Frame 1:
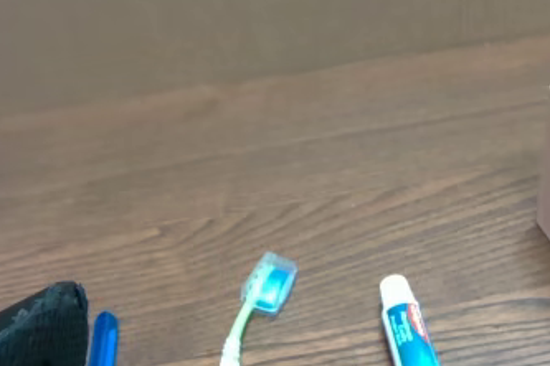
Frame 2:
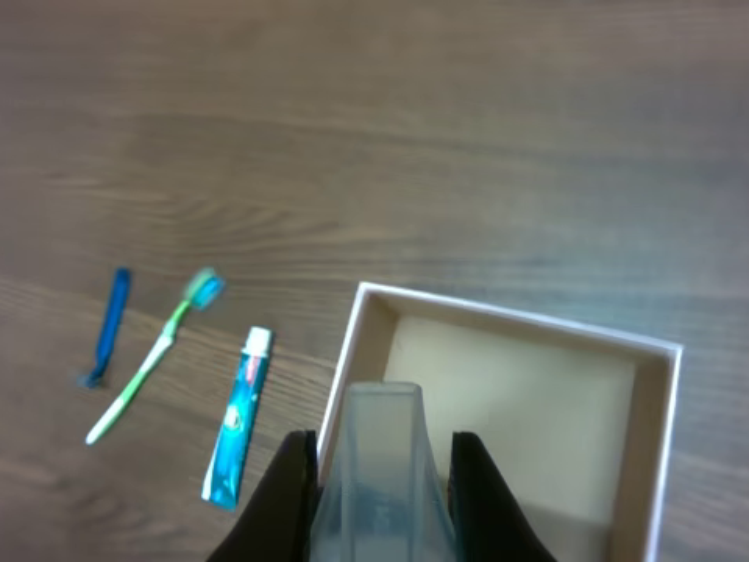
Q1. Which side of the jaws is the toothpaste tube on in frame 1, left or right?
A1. right

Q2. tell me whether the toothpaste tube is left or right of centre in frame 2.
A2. left

